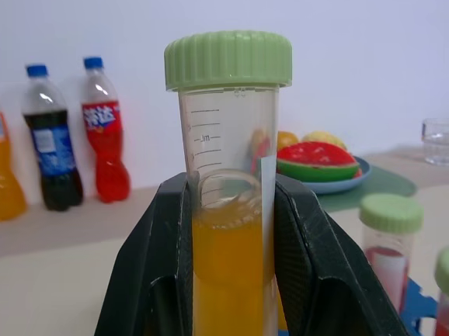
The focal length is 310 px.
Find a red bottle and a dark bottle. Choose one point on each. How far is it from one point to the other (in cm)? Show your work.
Red bottle: pixel (101, 105), depth ~ 49.9 cm
Dark bottle: pixel (43, 106), depth ~ 49.0 cm
Gap in the image plane ~ 9.0 cm
Depth gap = 49.9 - 49.0 = 0.9 cm
Straight-line distance = sqrt(gap in the image plane**2 + depth gap**2) = sqrt(9.0**2 + 0.9**2) = 9.0 cm
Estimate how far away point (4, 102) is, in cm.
50.5
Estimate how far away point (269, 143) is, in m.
0.08
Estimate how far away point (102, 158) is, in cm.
53.2
